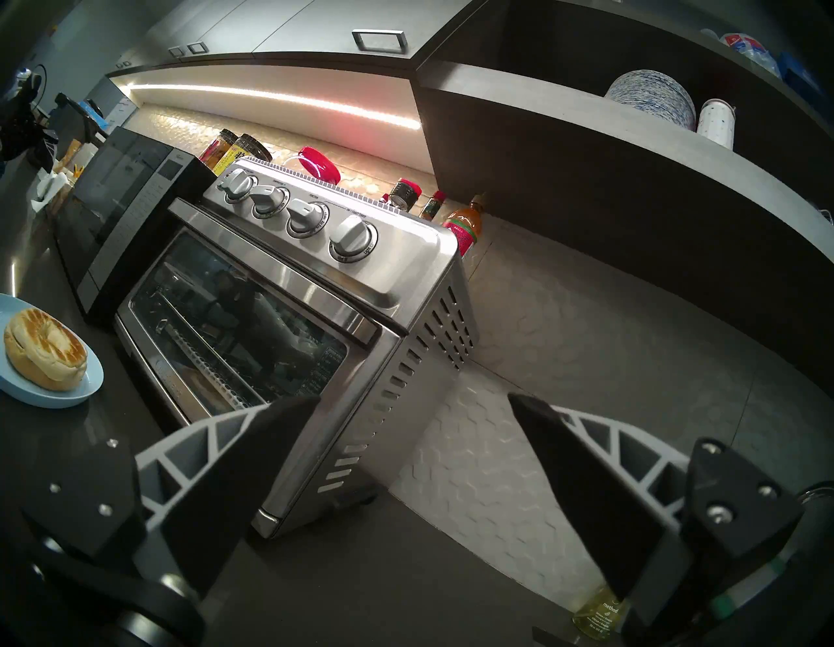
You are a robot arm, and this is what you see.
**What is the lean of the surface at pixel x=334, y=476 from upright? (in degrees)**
0

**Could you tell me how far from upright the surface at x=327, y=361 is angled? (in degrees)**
4

